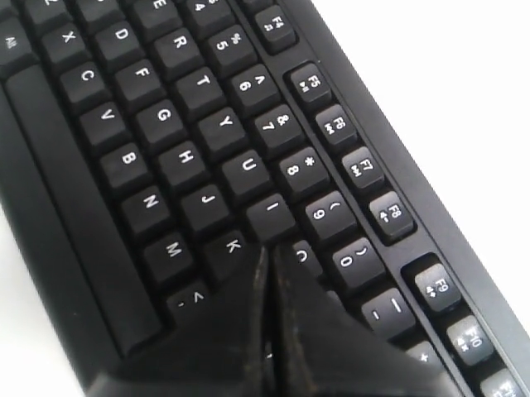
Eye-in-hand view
To slide the keyboard seen at column 180, row 132 away from the centre of the photo, which side of it should you push on, right or left? Answer: right
If you covered the right half of this photo with your hand, would most of the spacebar still be visible? Answer: yes
Which half, top or bottom, does the spacebar occupy after the frame is given a three-quarter turn anticlockwise? Answer: top
